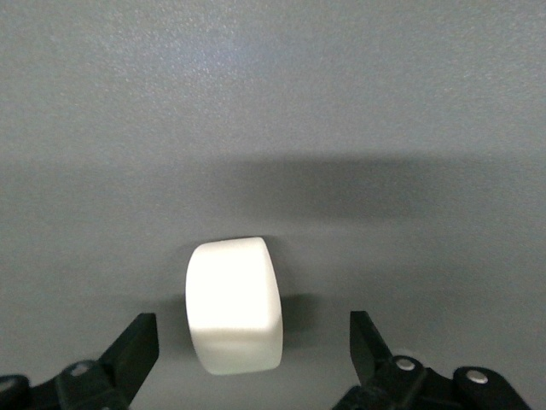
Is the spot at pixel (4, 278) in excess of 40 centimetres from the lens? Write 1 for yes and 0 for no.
0

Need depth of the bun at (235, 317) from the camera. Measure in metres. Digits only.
0.134

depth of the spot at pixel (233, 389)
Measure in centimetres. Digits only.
18.2

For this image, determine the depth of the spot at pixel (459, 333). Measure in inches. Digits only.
6.8

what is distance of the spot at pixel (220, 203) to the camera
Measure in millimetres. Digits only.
155

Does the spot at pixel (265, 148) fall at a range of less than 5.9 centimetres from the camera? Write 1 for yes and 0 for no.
0

